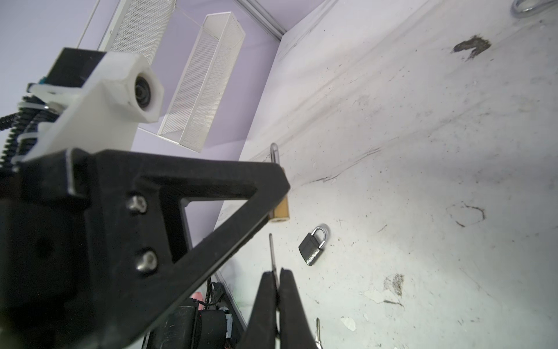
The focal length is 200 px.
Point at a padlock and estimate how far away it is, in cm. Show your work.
Location: (311, 247)
Endpoints: (303, 258), (326, 228)
Apparent span = √((326 − 303)² + (258 − 228)²) = 38 px
Real span ≈ 5.2 cm
Depth = focal length × real span ÷ apparent span = 200 × 5.2 ÷ 38 = 27.4 cm
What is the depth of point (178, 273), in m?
0.070
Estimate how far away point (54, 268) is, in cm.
5.9
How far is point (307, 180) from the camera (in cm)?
34.5
